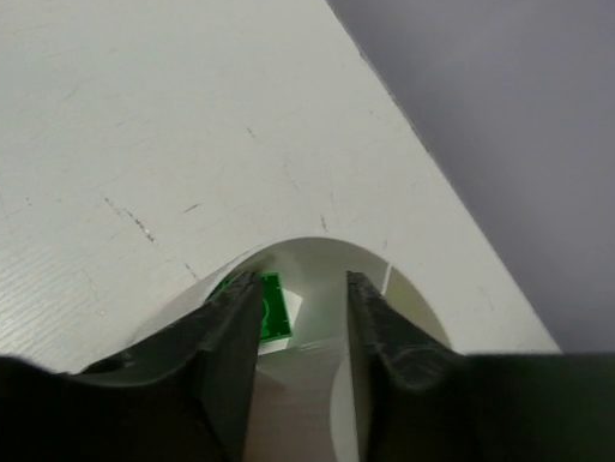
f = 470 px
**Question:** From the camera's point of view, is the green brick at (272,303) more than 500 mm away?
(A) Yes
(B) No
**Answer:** (B) No

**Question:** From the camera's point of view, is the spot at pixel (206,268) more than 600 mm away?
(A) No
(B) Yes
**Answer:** (A) No

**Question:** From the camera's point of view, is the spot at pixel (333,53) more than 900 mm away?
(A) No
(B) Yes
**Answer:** (A) No

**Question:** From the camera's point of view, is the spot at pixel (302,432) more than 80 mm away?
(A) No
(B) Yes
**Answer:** (B) Yes

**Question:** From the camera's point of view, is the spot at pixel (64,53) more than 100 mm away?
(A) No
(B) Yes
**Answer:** (B) Yes

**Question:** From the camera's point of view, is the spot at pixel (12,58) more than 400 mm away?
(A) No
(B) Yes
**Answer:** (A) No

